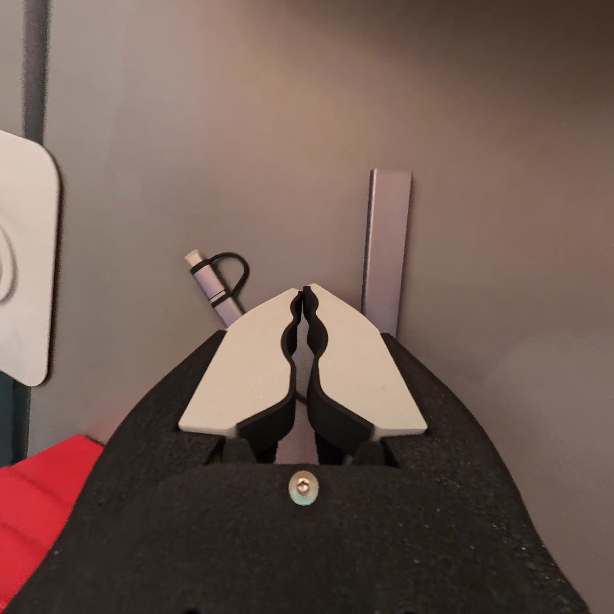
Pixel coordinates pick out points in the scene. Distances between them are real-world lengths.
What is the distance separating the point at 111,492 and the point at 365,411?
58 mm

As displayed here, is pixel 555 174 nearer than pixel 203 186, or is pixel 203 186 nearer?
pixel 555 174

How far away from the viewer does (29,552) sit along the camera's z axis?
159 mm

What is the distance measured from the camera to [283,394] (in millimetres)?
72

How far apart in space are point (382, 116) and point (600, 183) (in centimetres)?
10.9

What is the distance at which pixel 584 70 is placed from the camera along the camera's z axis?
0.115m

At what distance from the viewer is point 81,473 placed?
21.5 centimetres

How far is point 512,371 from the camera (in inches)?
5.74

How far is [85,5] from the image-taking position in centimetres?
17.2

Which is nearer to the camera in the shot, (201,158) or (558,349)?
(558,349)

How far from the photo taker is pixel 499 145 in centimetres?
12.9

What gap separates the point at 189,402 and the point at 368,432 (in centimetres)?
4.7

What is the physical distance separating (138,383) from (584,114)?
332 mm

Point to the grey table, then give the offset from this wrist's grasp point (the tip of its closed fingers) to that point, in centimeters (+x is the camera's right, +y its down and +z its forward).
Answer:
(498, 199), offset (10.0, -4.7, -1.1)

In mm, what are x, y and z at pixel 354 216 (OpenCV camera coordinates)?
(28, -54, 153)

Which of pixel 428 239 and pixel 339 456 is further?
pixel 339 456

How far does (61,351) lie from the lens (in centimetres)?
24.3

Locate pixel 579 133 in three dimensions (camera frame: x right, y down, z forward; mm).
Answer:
(127, -81, 120)
